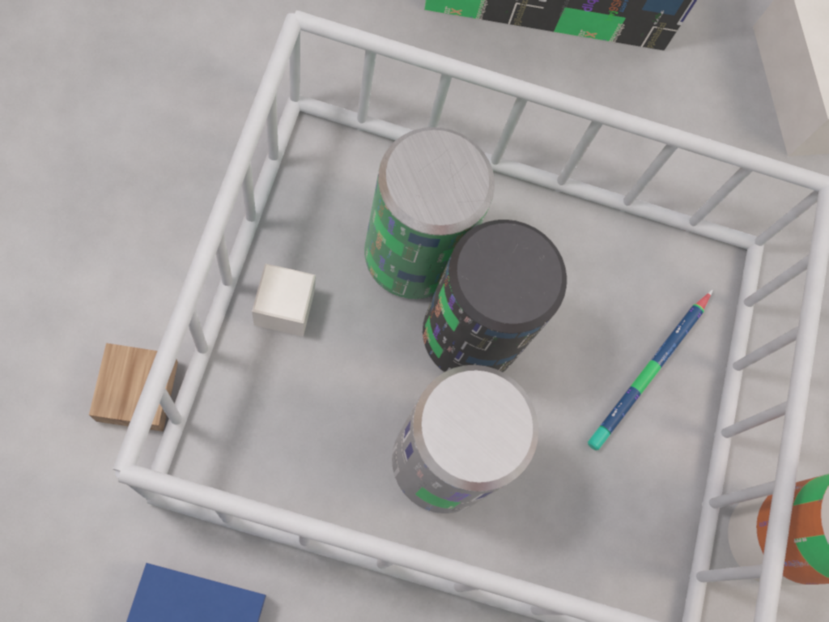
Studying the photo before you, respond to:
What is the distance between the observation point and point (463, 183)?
53.1cm

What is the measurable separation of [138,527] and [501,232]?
0.279m

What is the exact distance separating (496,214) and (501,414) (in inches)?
8.18

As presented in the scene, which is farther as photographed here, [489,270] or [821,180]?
[821,180]

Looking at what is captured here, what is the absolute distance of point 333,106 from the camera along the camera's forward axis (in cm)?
66.0

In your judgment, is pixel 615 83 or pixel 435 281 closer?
pixel 435 281

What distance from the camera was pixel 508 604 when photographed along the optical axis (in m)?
0.573

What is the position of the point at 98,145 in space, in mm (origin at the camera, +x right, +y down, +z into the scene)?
(-213, -112, 643)

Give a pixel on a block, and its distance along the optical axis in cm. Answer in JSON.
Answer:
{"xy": [125, 385], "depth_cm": 57.6}

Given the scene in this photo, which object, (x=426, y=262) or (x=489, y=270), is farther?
(x=426, y=262)

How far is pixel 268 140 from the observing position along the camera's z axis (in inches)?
24.29

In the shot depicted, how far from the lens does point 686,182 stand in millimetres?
688

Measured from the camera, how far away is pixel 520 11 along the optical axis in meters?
0.694

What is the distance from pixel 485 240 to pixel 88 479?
0.919 feet

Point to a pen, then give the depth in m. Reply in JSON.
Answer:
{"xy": [648, 373], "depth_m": 0.631}

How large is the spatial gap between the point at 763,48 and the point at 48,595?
0.624 meters

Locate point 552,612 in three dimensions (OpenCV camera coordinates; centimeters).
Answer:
(7.6, 16.7, 52.7)

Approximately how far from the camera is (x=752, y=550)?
1.913 feet

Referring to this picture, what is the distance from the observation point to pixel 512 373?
0.629 m
